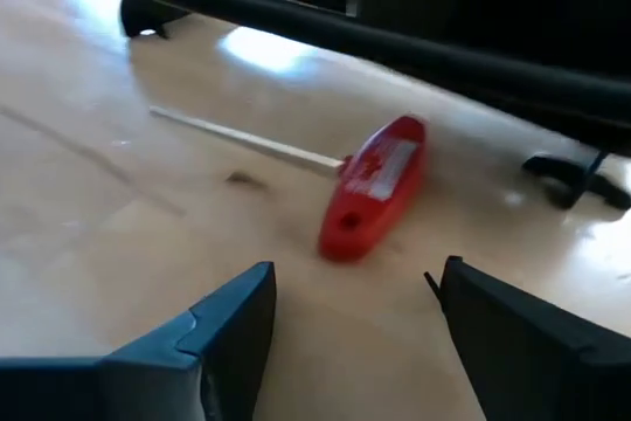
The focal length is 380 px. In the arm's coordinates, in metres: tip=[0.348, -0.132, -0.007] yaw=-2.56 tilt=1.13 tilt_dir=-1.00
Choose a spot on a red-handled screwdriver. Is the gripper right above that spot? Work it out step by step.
Red-handled screwdriver: at (375, 185)
Where the gripper would land: (358, 300)
Gap right in the picture: about 0.008 m
Gap up in the picture: about 0.036 m
Picture right, in the arm's axes = (cos(yaw), sin(yaw)) = (cos(-2.56), sin(-2.56)) = (-0.836, -0.549)
Picture up, in the arm's axes = (-sin(yaw), cos(yaw)) = (0.549, -0.836)
Move = gap right * picture right + gap up * picture up = 0.008 * (-0.836, -0.549) + 0.036 * (0.549, -0.836) = (0.013, -0.034) m
Goal = tip + move = (0.348, -0.132) + (0.013, -0.034) = (0.361, -0.166) m
Length of the move = sqrt(0.013^2 + (-0.034)^2) = 0.036 m
Lined up (within 0.02 m)? 0.036 >= 0.02, so no
